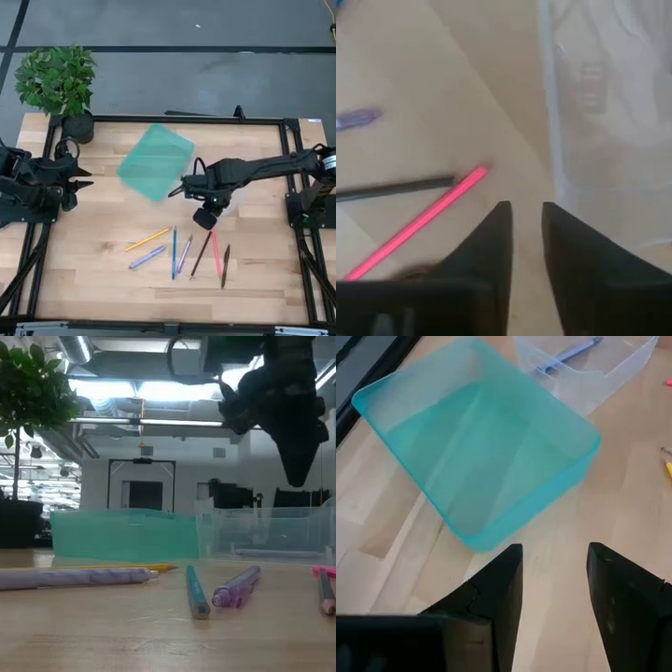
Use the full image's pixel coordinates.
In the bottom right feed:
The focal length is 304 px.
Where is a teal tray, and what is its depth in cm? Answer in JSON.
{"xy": [477, 458], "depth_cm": 39.7}
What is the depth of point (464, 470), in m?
0.389
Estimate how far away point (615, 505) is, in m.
0.357
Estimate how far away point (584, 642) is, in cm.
29.0
